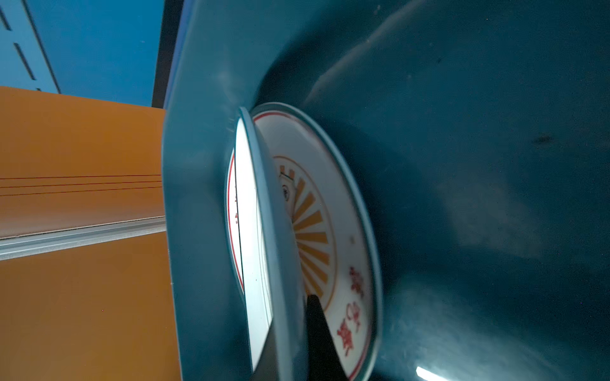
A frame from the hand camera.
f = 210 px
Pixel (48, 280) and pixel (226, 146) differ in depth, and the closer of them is pixel (226, 146).
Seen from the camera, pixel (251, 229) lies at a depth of 17cm.
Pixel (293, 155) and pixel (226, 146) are 10cm apart.
